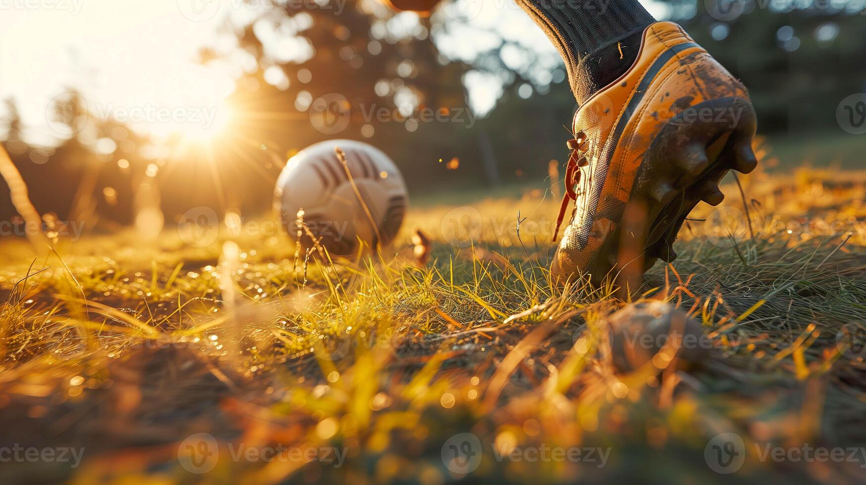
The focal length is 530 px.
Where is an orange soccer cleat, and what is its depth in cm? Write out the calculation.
Pixel: (649, 157)
Edge pixels: (566, 279), (709, 55)
Size in pixels = √((709 − 566)² + (279 − 55)²) = 266 px
True size ≈ 22.7 cm
Distance = focal length × true size / size in pixels = 530 × 22.7 / 266 = 45.2 cm
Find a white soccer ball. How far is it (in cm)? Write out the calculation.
Pixel: (339, 197)
Edge pixels: (277, 186), (405, 205)
Size in pixels = √((405 − 277)² + (205 − 186)²) = 129 px
True size ≈ 23.1 cm
Distance = focal length × true size / size in pixels = 530 × 23.1 / 129 = 94.9 cm
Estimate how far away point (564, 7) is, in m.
0.529
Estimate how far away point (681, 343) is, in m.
0.323
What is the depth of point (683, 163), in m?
0.415
